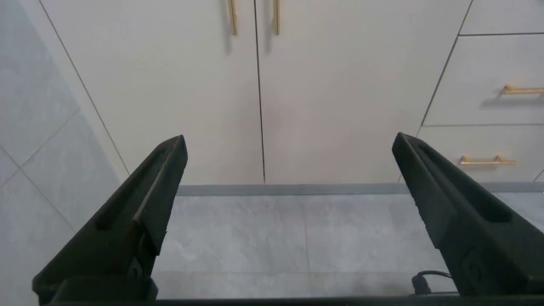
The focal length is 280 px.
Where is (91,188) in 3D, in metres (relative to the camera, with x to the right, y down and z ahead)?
(-0.457, 0.085, 0.702)

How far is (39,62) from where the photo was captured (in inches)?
21.60

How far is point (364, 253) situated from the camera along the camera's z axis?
0.84m

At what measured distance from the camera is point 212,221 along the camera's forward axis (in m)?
0.93

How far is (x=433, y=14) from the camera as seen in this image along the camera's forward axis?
547 mm

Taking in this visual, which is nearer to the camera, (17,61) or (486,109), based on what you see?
(17,61)

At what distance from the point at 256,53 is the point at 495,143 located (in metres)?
0.73

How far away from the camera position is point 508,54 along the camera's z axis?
609 millimetres

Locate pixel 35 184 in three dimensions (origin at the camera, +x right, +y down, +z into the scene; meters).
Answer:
(-0.458, 0.059, 0.535)

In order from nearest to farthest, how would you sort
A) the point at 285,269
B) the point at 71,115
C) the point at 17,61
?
the point at 17,61, the point at 71,115, the point at 285,269

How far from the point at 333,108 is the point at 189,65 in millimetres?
354

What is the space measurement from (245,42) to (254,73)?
7.0 cm

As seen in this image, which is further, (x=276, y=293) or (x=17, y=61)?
(x=276, y=293)

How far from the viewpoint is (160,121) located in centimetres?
70.4

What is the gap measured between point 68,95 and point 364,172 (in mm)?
803

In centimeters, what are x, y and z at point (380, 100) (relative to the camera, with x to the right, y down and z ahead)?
(26.5, -13.2, 68.1)

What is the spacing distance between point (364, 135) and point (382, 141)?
0.200 feet

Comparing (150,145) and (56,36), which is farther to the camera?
(150,145)

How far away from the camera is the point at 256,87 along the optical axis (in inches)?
25.56

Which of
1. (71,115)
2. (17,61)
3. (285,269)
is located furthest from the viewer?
(285,269)

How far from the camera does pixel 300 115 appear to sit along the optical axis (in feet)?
2.31

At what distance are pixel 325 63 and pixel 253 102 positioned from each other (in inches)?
7.47

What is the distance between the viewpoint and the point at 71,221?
633mm
